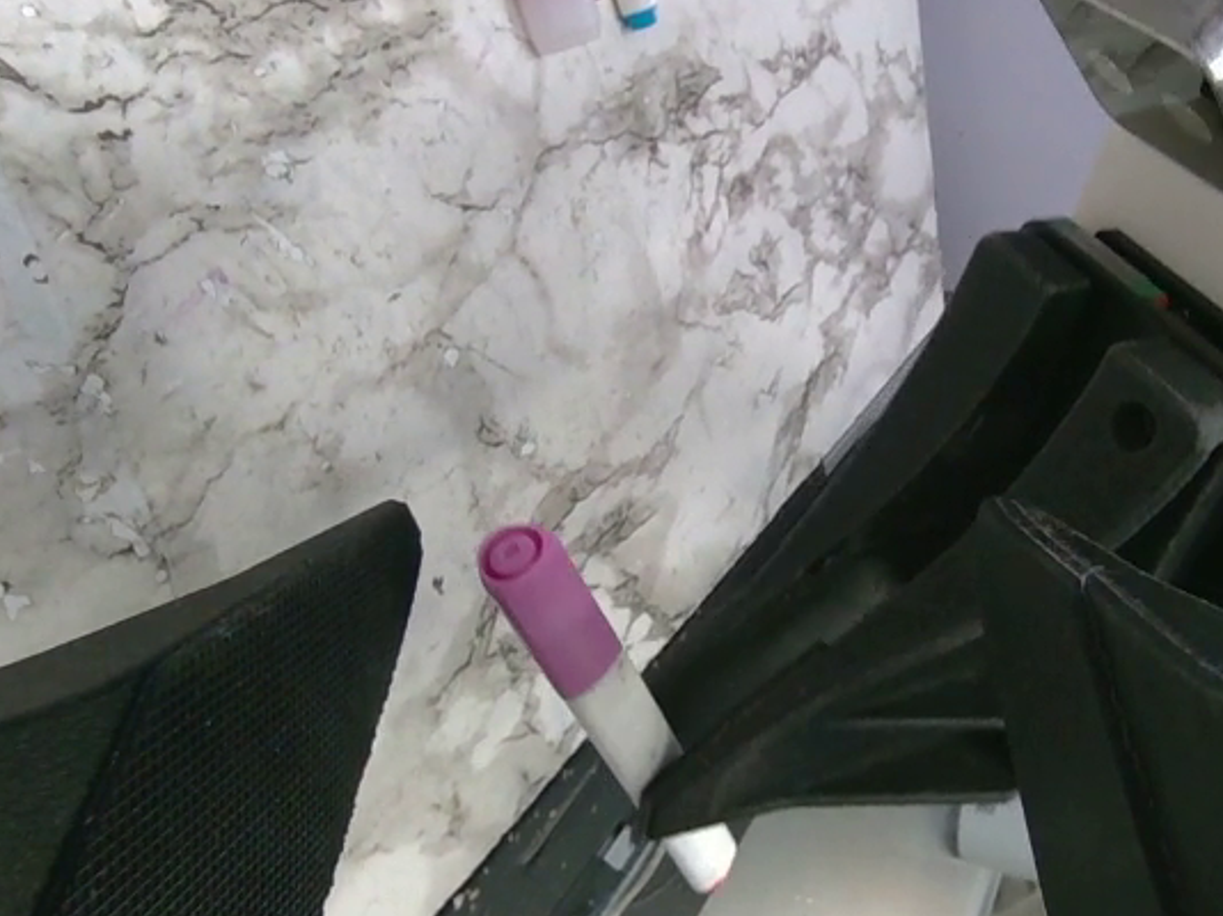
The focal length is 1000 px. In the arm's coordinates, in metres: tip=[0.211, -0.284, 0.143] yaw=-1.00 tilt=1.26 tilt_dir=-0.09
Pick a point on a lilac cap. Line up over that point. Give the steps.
Lilac cap: pixel (527, 569)
Spot straight below the gripper: (148, 477)
Offset right in the picture ~ -0.018 m (measured parallel to the ground, though from here the point appears right of the landing spot)
Offset up in the picture ~ -0.005 m
Picture right, in the arm's axes = (cos(yaw), sin(yaw)) = (cos(-1.00), sin(-1.00)) = (0.540, -0.841)
Picture up, in the arm's axes = (-sin(yaw), cos(yaw)) = (0.841, 0.540)
Move = offset right * picture right + offset up * picture up = -0.018 * (0.540, -0.841) + (-0.005) * (0.841, 0.540) = (-0.014, 0.012) m
Target = tip + move = (0.211, -0.284) + (-0.014, 0.012) = (0.197, -0.272) m
Length of the move = sqrt((-0.014)**2 + 0.012**2) = 0.018 m
Already lined up (within 0.02 m)? 0.018 < 0.02, so yes
